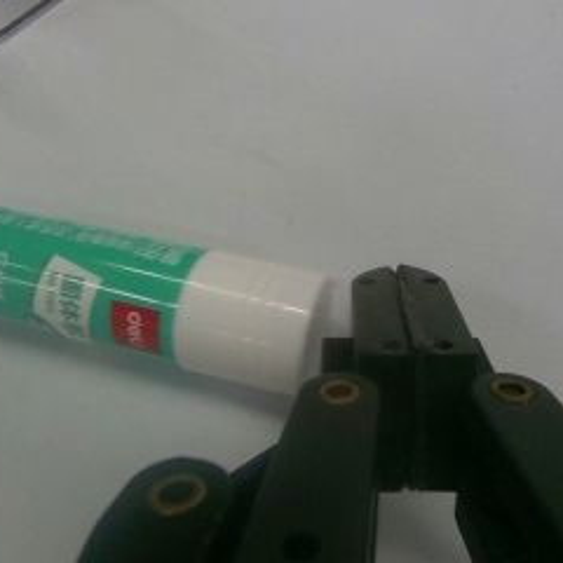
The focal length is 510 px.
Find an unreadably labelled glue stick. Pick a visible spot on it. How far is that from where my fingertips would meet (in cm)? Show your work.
Where the fingertips would meet: pixel (389, 310), depth ≈ 11.2 cm
Unreadably labelled glue stick: pixel (224, 310), depth ≈ 9.7 cm
Forward = object depth - fingertip depth = 9.7 - 11.2 = -1.5 cm
Right of the fingertips ≈ -3.3 cm
Down from the fingertips ≈ -0.1 cm
Distance = √(forward² + right² + down²) = √((-1.5)² + (-3.3)² + (-0.1)²) = 3.6 cm
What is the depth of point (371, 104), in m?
0.15
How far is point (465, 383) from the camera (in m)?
0.07
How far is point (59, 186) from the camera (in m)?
0.14
